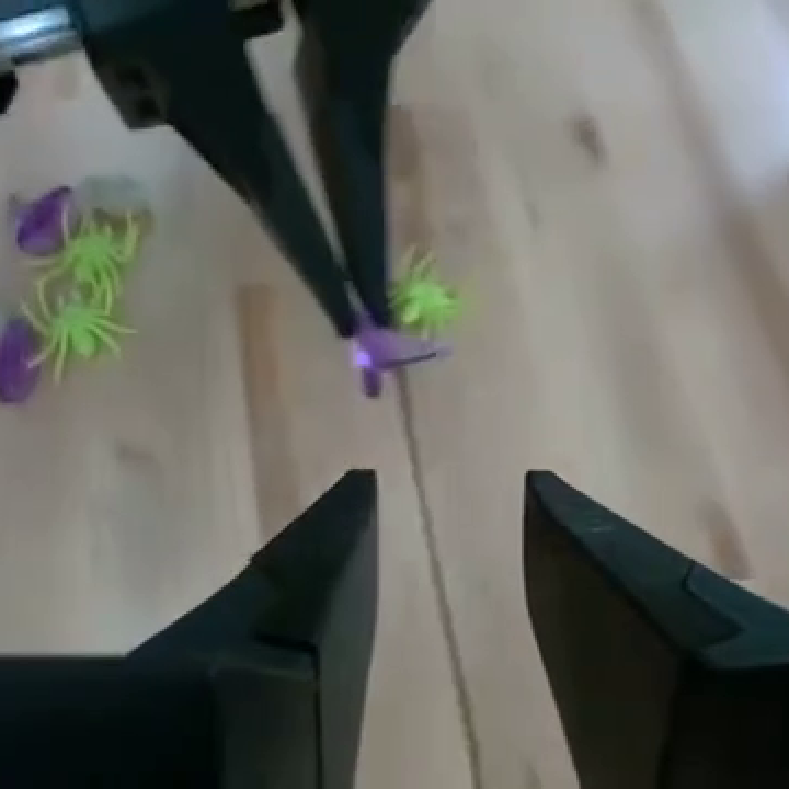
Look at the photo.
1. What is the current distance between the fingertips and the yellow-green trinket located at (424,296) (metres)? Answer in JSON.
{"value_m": 0.118}
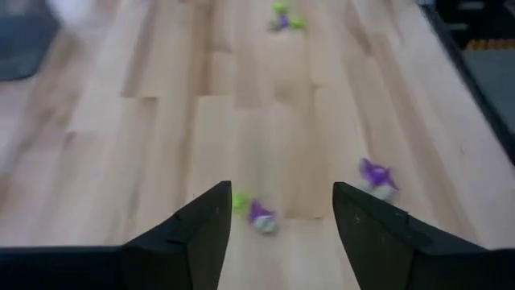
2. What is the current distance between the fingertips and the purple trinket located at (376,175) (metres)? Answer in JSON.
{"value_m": 0.166}
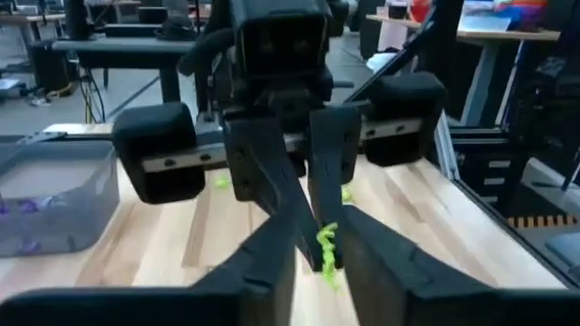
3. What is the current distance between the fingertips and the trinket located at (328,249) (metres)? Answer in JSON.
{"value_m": 0.036}
